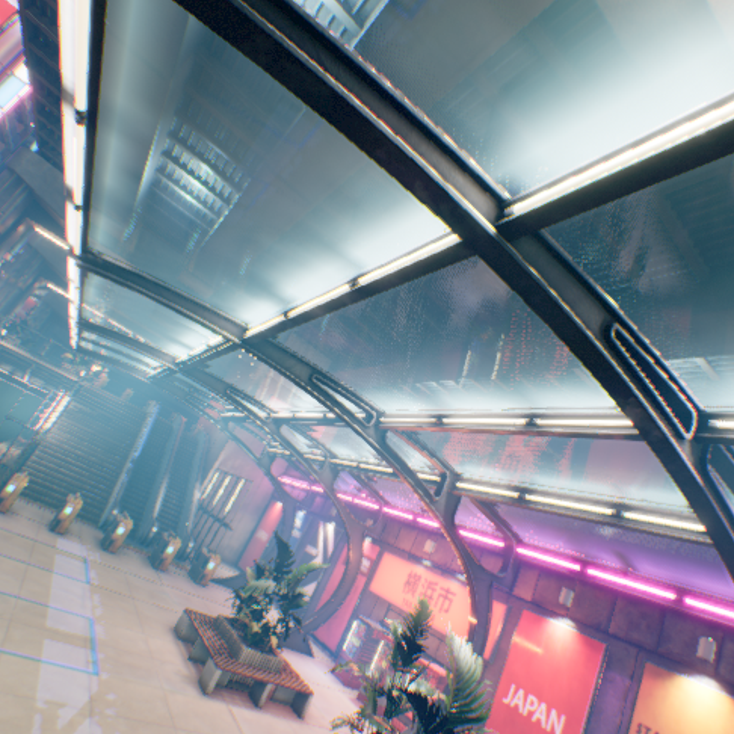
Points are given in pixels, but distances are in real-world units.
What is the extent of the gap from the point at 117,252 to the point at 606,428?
1181 inches

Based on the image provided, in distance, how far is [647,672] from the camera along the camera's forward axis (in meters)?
9.89

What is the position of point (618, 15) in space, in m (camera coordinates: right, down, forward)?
(4.02, -5.55, 7.74)

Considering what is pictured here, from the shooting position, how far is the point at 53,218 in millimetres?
29420

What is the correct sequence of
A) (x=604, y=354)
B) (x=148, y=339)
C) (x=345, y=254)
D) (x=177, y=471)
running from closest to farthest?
1. (x=604, y=354)
2. (x=345, y=254)
3. (x=177, y=471)
4. (x=148, y=339)

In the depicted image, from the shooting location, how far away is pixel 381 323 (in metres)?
26.8

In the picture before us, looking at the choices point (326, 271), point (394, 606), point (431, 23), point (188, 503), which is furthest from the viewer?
point (188, 503)

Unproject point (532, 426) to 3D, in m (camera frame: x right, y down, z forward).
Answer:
(2.65, 0.96, 7.48)

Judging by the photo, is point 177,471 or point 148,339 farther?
point 148,339

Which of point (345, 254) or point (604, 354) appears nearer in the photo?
point (604, 354)

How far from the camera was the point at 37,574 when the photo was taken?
13225mm

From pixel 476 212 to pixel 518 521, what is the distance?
13.5 meters

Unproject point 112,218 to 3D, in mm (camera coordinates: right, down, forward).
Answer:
(-13419, -7814, 27291)

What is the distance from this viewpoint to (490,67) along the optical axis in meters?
12.1

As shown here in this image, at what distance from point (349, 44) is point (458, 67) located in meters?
4.17

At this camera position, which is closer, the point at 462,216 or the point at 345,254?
the point at 462,216

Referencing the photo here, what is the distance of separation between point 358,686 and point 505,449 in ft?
130

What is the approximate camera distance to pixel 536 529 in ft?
47.4

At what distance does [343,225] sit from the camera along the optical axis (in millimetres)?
21052

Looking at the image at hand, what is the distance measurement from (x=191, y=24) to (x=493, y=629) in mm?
18351

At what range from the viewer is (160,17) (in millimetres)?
13564

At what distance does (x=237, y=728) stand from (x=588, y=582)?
902 cm

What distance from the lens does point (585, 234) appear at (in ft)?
50.2
